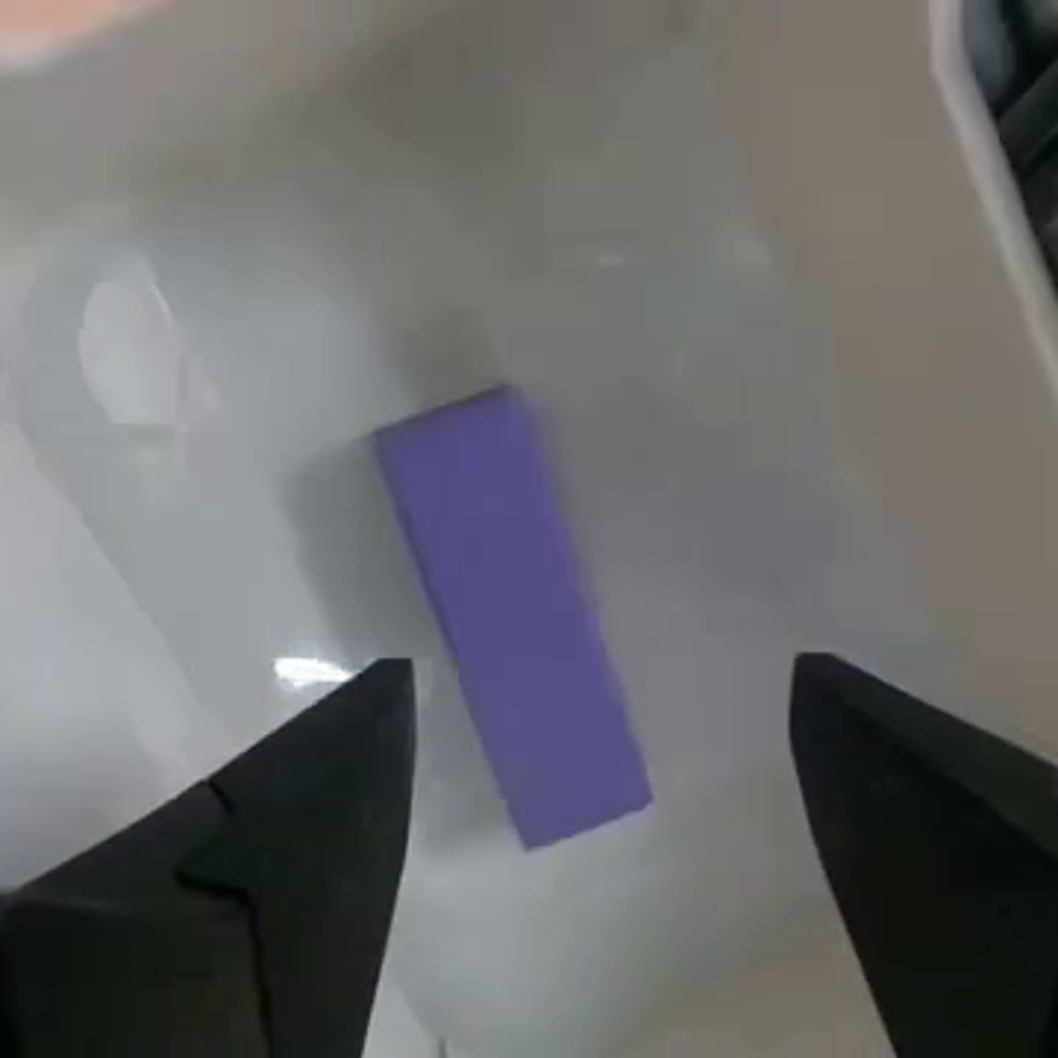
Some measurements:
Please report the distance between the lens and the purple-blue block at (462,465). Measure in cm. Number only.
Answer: 15.4
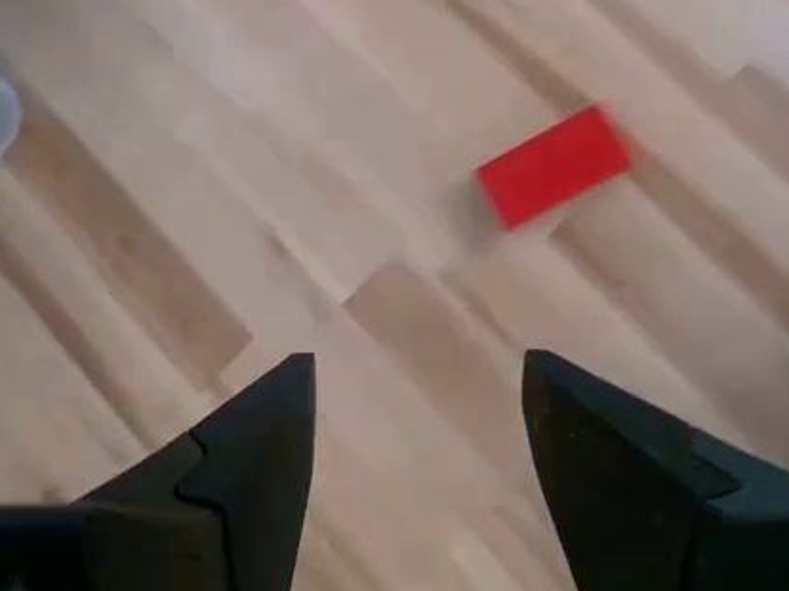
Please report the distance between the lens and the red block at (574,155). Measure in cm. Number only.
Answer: 26.7
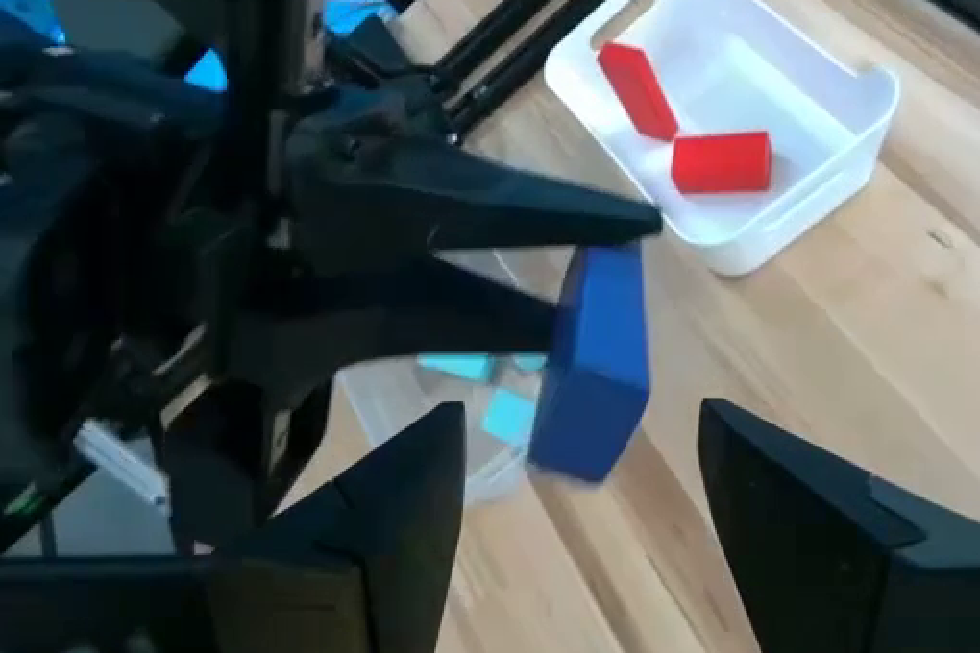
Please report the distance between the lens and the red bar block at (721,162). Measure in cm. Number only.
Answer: 40.9
